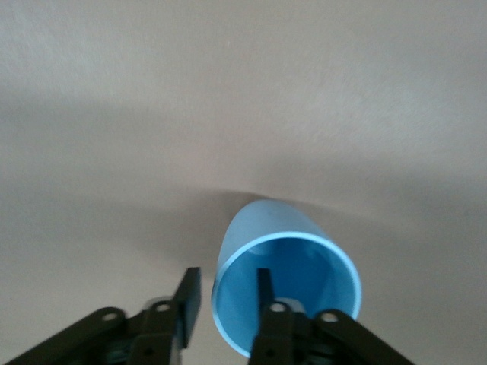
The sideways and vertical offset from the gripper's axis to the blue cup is 0.8 inches to the right and 1.6 inches up.
